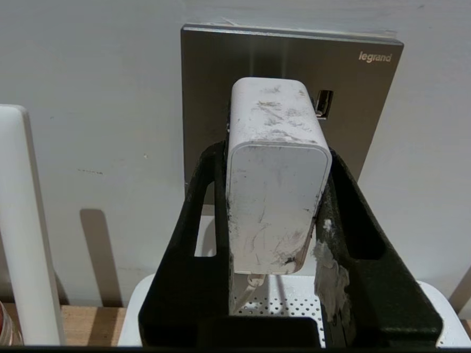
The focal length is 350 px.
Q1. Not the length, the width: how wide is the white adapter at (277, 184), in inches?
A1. Approximately 1.2 inches

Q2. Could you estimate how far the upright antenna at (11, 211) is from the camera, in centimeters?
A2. Approximately 11.8 centimeters

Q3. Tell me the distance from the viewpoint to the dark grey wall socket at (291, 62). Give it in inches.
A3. Approximately 5.8 inches

